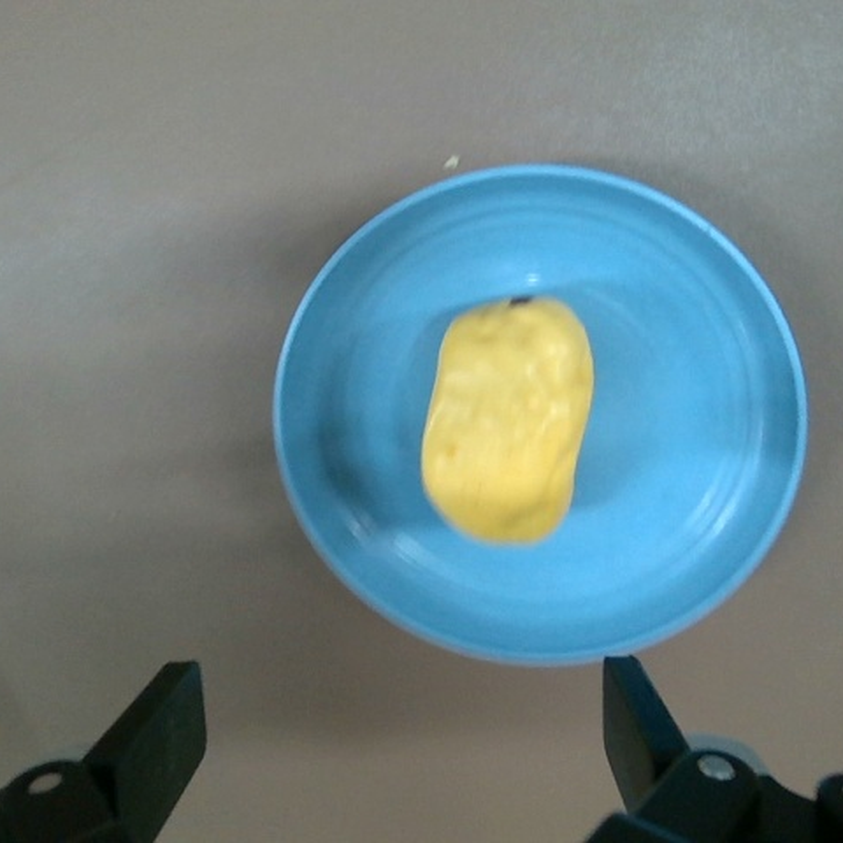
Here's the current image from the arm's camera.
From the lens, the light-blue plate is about 25.9 centimetres away.
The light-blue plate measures 19.4 centimetres across.
